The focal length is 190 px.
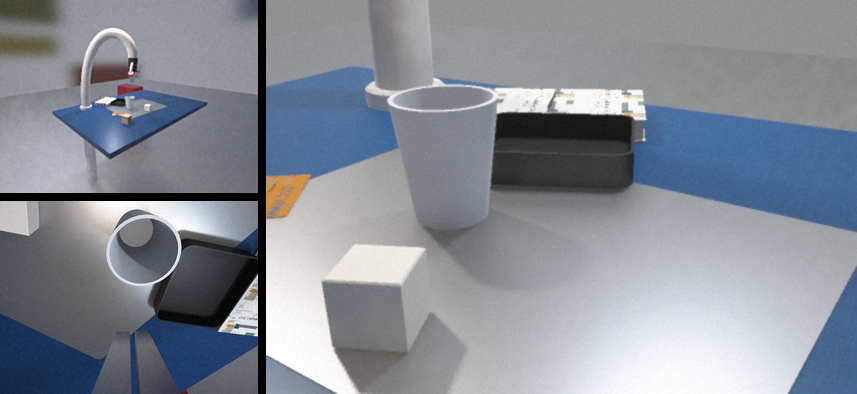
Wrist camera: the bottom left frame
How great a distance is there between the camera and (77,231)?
0.824 ft

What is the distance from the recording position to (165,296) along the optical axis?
31.7 cm

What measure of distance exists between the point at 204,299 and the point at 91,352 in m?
0.243

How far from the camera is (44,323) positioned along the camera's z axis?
0.340m

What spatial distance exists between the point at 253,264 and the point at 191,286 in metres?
0.088

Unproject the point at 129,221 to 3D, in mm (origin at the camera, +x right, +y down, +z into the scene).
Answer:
(0, -67, 167)

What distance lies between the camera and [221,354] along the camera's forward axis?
421 millimetres

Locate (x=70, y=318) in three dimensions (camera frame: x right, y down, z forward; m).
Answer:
(-0.106, 0.038, 0.337)

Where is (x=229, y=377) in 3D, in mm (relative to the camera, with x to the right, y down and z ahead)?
(862, 695, 1683)

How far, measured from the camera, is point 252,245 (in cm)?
28.0

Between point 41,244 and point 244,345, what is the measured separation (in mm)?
428

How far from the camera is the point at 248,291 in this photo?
29.9 centimetres

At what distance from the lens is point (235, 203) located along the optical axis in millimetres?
245

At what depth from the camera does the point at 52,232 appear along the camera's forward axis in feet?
0.818

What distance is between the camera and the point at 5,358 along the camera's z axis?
39.3 centimetres

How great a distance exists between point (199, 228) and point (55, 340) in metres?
0.319
